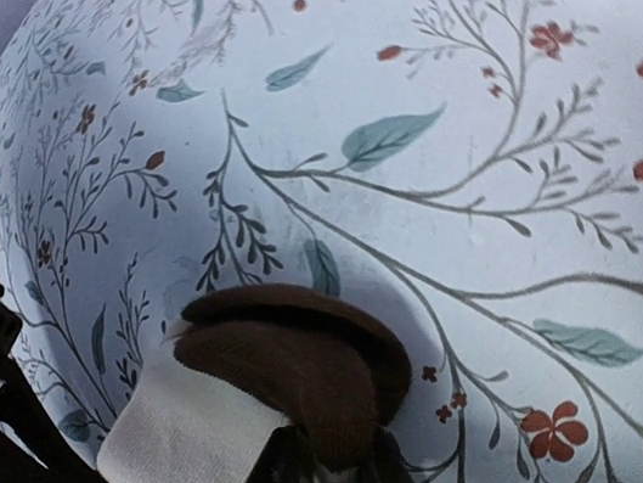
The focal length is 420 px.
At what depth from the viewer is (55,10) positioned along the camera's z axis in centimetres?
29.9

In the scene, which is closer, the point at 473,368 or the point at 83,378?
the point at 473,368

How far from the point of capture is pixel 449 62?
0.109 metres

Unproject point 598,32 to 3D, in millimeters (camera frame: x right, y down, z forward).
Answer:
(79, -59, 90)

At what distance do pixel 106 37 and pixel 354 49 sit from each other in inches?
7.24

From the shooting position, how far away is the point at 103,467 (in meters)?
0.108

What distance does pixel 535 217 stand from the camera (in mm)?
90

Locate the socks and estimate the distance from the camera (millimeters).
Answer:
(297, 360), 94 millimeters

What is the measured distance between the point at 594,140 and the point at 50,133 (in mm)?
279

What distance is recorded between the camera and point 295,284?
0.115 meters

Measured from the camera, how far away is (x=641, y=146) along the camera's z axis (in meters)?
0.080

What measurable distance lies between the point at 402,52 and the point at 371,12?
0.023m

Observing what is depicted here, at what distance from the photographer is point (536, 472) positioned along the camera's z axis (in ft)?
0.252

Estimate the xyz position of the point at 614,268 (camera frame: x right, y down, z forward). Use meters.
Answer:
(0.068, 0.007, 0.079)

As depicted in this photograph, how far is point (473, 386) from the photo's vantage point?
89 millimetres

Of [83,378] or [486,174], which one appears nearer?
[486,174]

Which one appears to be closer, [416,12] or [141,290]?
[416,12]

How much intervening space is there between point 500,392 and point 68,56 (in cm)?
31.8
